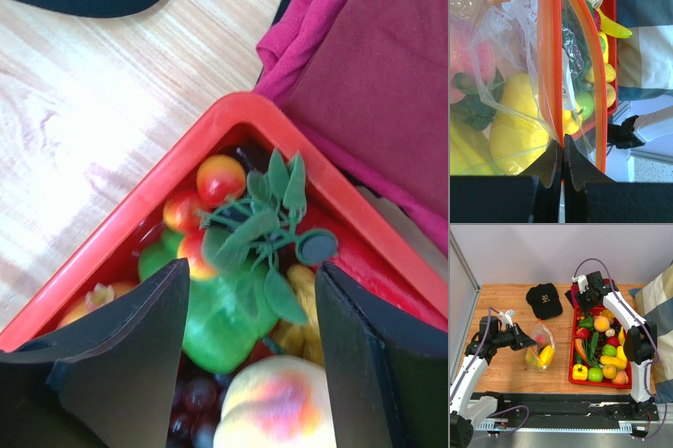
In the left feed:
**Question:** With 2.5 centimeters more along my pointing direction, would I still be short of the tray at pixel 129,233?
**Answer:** yes

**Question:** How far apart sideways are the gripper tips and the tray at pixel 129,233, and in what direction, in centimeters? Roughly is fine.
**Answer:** 6 centimeters left, approximately.

